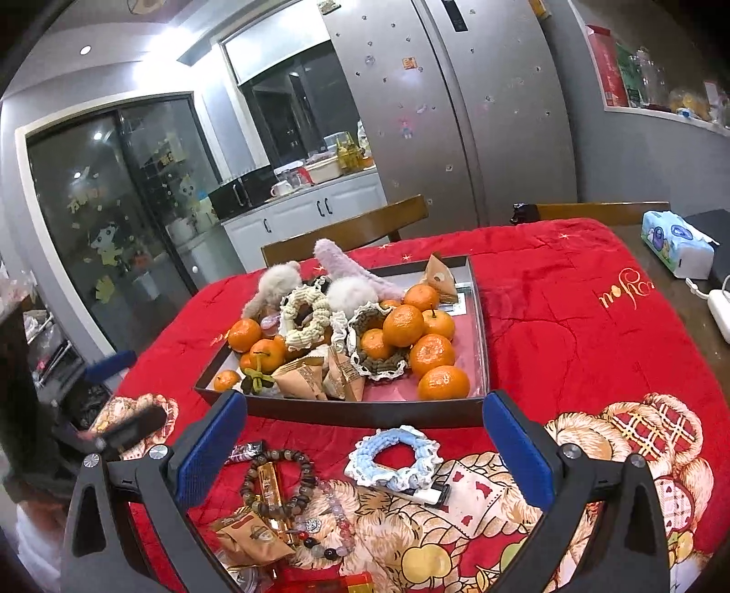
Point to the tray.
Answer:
(365, 413)

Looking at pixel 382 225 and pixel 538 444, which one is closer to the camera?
pixel 538 444

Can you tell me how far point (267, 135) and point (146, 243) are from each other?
128.1 cm

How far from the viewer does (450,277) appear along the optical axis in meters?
0.310

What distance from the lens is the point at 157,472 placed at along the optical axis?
0.170ft

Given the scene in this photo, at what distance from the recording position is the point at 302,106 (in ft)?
5.545

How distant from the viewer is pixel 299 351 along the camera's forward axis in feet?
0.956

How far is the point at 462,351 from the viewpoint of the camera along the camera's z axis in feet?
0.836

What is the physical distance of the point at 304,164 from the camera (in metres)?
1.851

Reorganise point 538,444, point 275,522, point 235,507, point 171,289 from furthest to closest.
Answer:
point 171,289 > point 235,507 > point 275,522 > point 538,444

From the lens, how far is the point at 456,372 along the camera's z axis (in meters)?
0.194

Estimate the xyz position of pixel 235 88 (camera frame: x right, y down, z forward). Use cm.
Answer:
(-104.5, -180.9, 157.1)

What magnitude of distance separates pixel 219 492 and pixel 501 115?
1328 millimetres

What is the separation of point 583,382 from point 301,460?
247 mm

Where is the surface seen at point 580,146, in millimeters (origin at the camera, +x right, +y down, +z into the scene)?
(934, -710, 784)

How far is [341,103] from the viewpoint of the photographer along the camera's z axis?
5.276ft

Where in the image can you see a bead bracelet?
(278,479)

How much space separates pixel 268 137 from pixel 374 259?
2099mm

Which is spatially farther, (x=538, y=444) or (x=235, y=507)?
(x=235, y=507)
